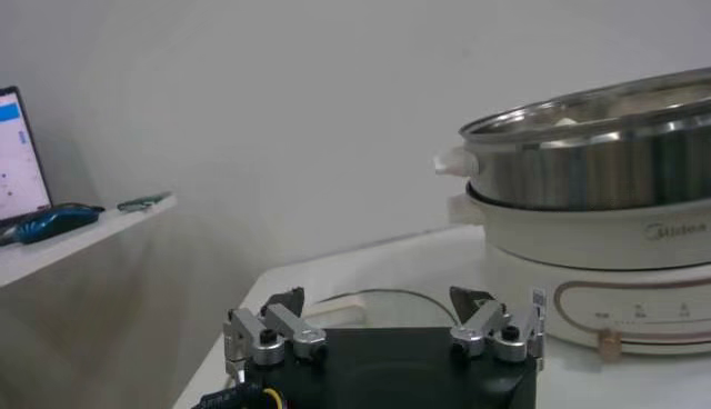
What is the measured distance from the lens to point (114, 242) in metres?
0.821

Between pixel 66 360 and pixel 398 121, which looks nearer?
pixel 398 121

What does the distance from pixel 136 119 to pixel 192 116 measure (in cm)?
12.2

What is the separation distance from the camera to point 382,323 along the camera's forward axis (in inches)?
19.19

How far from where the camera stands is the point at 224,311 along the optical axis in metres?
0.850

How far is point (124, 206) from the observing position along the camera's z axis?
0.583 meters

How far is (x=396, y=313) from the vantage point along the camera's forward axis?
19.80 inches

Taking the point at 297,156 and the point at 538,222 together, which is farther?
the point at 297,156

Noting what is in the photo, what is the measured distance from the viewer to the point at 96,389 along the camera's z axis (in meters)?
0.933

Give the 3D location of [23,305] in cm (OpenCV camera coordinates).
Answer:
(-81.6, 23.6, 88.0)

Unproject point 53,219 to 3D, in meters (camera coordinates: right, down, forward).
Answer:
(-0.436, 0.016, 0.516)

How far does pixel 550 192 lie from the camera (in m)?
0.317

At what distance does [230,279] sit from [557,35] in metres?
0.819

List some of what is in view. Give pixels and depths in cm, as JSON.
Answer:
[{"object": "steamer", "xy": [589, 168], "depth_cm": 29.0}, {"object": "lid", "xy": [378, 302], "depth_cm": 54.1}]

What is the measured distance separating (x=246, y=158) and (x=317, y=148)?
14.9 centimetres

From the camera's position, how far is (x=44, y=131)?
760 millimetres

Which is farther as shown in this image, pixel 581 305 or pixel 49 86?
pixel 49 86

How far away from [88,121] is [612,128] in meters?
0.898
